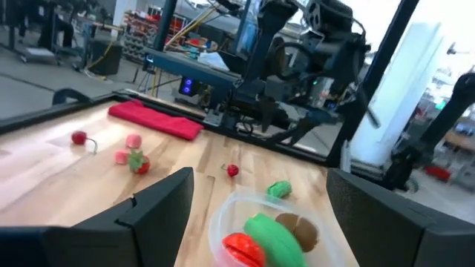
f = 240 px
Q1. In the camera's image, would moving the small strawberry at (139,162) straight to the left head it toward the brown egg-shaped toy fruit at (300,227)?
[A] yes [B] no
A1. [B] no

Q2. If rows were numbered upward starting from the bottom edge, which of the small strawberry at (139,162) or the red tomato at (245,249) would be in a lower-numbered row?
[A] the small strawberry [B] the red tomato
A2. [B] the red tomato

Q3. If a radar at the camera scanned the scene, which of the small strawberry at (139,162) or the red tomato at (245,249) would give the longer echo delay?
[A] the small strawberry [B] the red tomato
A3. [A] the small strawberry

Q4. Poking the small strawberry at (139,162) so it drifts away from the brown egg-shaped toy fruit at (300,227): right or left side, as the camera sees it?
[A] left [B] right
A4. [B] right

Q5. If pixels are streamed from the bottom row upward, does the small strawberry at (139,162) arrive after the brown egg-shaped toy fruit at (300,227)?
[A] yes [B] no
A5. [A] yes

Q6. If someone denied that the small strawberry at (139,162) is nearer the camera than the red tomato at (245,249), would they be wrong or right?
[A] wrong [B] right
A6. [B] right

